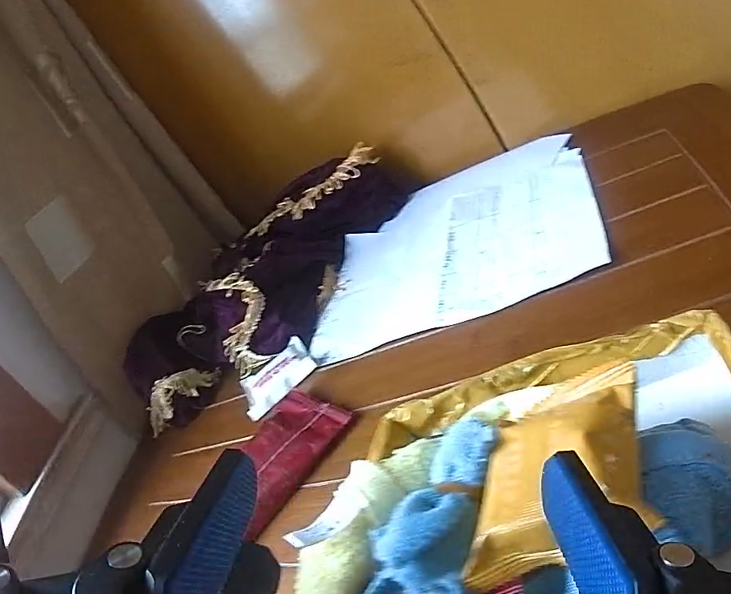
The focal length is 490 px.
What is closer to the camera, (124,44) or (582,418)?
(582,418)

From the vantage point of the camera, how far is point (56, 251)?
0.497 meters

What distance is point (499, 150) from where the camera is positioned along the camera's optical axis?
60.4cm

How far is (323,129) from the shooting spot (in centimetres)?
63.6

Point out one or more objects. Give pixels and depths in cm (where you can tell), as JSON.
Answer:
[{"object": "yellow cloth", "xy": [335, 576], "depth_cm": 17.6}, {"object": "orange-gold pouch", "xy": [532, 479]}]

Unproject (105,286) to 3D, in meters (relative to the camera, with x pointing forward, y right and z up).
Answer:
(0.547, -0.319, 0.016)

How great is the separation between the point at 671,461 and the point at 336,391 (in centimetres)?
30.1

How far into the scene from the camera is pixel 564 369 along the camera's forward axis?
0.235m

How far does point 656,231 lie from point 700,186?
0.071 m

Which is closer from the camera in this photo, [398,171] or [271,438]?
[271,438]

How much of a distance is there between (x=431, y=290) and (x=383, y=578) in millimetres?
295

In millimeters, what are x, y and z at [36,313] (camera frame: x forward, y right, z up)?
(509, -404, -14)

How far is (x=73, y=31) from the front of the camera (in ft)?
1.827

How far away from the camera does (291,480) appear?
33.9 centimetres

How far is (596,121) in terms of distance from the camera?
1.693ft

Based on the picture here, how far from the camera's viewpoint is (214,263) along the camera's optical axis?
65.7cm

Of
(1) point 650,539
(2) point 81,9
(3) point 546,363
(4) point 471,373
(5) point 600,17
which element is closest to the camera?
(1) point 650,539

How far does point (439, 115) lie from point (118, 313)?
1.534 feet
